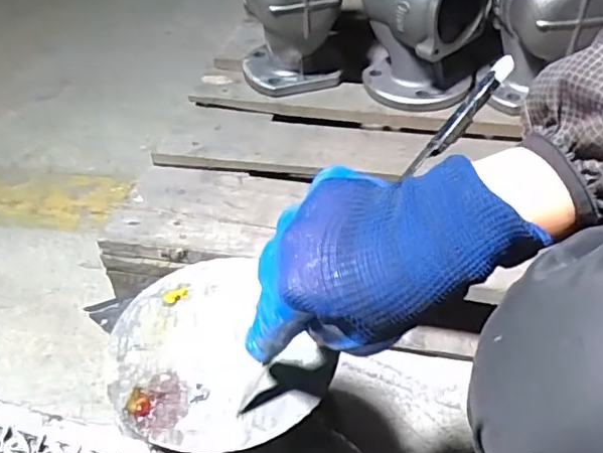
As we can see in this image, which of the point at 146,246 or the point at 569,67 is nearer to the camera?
the point at 569,67

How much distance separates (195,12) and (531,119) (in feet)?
3.39

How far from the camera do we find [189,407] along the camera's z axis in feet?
1.22

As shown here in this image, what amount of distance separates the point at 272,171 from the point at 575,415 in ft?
1.95

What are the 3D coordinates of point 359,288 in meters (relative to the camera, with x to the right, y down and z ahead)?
(0.028, 0.029, 0.268)

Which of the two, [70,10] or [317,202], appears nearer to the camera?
[317,202]

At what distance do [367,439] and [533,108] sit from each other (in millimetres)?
415

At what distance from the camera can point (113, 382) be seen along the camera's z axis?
393mm

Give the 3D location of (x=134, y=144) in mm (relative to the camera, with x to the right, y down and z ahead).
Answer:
(-283, -139, 971)

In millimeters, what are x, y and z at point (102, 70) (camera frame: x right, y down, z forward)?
(-400, -312, 1152)

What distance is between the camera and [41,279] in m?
0.79

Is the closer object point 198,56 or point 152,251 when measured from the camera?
point 152,251

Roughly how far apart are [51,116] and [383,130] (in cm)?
61.3

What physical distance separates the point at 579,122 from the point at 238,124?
591 millimetres

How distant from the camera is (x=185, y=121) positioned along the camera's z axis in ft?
2.63

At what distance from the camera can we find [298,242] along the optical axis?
285 millimetres

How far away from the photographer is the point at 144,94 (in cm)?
116.1

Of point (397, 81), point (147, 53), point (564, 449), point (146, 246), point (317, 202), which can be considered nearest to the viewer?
point (564, 449)

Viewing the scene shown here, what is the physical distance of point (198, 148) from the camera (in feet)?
2.47

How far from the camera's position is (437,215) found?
0.862 ft

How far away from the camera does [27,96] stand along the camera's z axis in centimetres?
106.4

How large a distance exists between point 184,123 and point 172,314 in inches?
16.68

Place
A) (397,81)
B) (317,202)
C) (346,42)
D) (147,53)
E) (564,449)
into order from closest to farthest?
(564,449) < (317,202) < (397,81) < (346,42) < (147,53)
